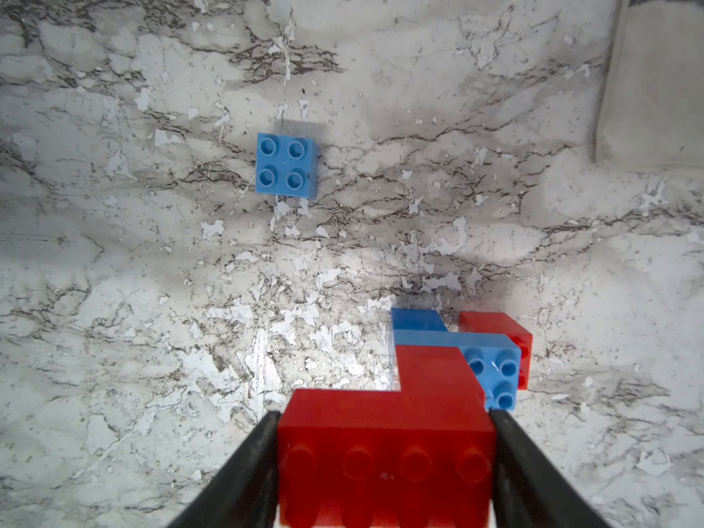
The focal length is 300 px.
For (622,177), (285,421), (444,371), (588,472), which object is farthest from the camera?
(588,472)

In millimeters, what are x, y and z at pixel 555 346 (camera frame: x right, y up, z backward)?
(143, -54, -195)

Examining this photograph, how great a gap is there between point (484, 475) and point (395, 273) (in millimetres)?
133

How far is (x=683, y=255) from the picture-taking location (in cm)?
17.9

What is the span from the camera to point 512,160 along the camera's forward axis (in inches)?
7.18

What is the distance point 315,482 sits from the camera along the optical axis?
0.077 metres

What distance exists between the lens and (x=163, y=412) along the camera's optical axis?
228 mm

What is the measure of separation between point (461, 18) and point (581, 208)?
135 millimetres

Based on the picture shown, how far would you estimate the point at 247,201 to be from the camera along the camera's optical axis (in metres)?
0.202

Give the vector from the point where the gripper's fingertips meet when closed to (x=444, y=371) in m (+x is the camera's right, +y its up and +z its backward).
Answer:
(0.029, 0.009, -0.024)

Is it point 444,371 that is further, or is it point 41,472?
point 41,472

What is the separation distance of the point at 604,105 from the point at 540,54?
50mm

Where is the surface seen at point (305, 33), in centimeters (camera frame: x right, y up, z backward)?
(-2.8, 13.2, -18.5)

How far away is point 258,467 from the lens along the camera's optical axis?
0.067m

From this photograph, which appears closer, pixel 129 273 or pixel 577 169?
pixel 577 169

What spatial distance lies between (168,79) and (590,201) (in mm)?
280

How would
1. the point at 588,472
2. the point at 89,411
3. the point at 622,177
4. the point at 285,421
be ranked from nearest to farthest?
the point at 285,421 → the point at 622,177 → the point at 588,472 → the point at 89,411

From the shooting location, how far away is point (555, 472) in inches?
2.29

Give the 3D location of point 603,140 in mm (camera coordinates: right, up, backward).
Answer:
(155, 71, -168)

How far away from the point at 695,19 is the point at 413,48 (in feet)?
0.547

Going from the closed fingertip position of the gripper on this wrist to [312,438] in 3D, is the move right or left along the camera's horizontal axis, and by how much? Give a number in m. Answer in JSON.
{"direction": "left", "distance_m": 0.019}

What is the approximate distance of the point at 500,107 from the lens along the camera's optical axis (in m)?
0.179

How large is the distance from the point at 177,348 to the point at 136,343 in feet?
0.094

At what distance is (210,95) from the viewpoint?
195 mm

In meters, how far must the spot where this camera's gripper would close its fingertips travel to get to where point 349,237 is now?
0.124

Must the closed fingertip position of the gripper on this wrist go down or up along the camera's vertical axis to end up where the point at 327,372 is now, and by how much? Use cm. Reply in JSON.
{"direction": "down", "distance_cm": 2.2}
